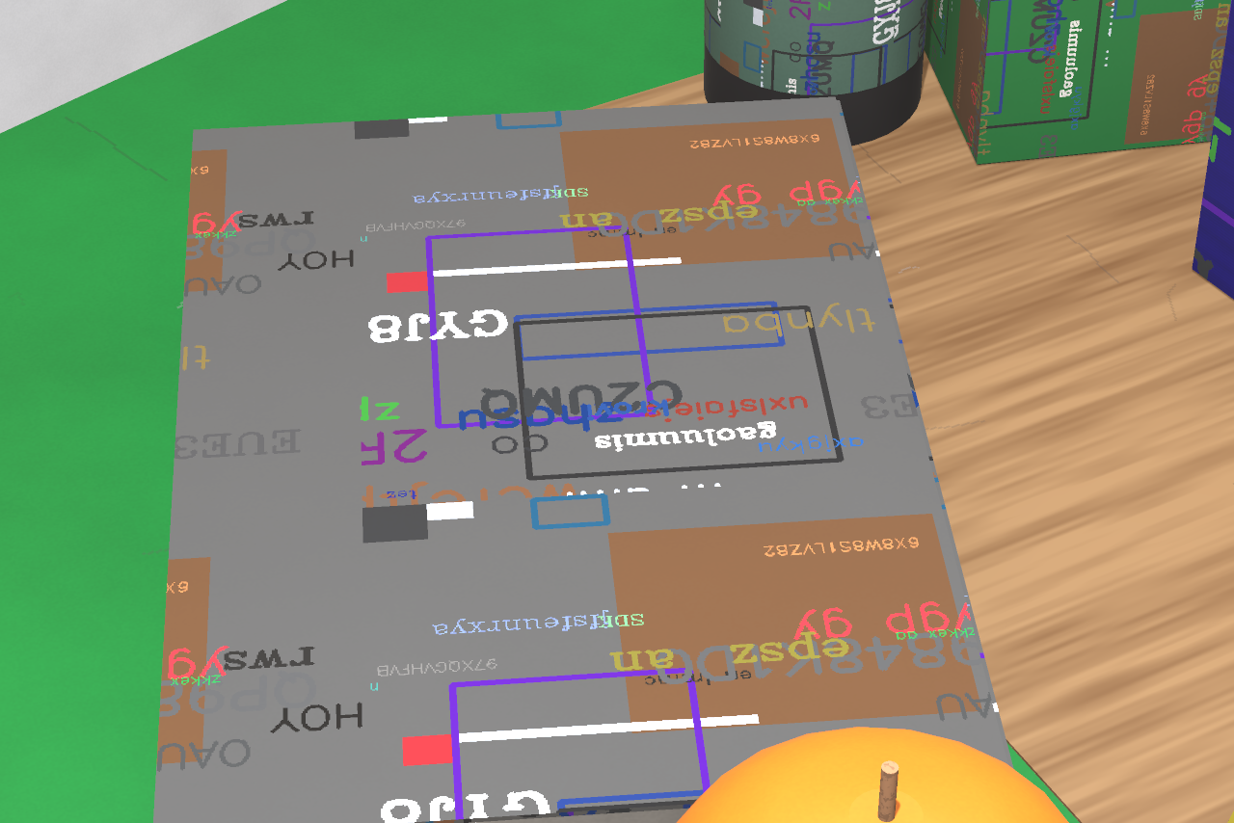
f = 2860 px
Tell me if the spot at pixel (719, 637) is nearer to the camera than 250 millimeters. Yes or no?
no
Find the distance between the spot at pixel (236, 699) and the camera.
About 503 millimeters from the camera.
How far apart are the spot at pixel (236, 699) and the spot at pixel (1019, 566) in real space, point to point?
Around 158 millimeters.
For this image, determine the depth of the spot at pixel (1019, 566).
I'd say 561 millimeters.
Is the spot at pixel (723, 485) farther from the camera than the spot at pixel (977, 39), or is it the other way around?
The farther one is the spot at pixel (977, 39).
If I drew a straight line from the spot at pixel (929, 35) to the spot at pixel (977, 39), how long would it be?
Just about 45 millimeters.
Tell me the distance from the viewpoint to the spot at pixel (929, 35).
The depth is 698 millimeters.
